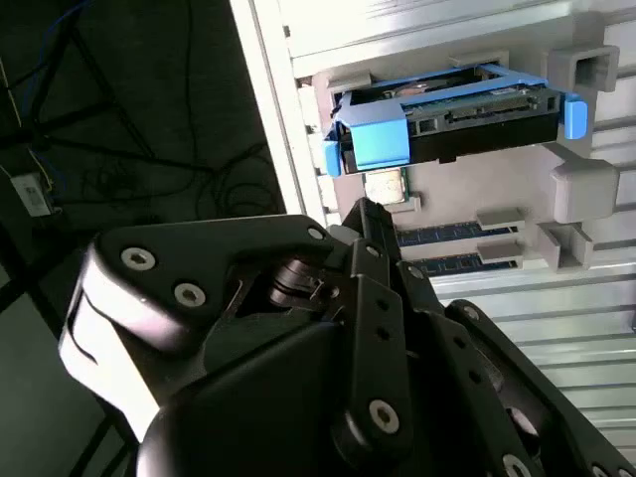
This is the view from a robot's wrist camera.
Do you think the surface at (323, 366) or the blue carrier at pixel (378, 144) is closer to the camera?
The surface at (323, 366)
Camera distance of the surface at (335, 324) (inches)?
Approx. 3.5 in
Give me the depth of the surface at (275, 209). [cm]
Approx. 134.2 cm
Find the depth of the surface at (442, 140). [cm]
Approx. 19.5 cm
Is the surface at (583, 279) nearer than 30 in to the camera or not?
Yes
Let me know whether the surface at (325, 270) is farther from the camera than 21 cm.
No
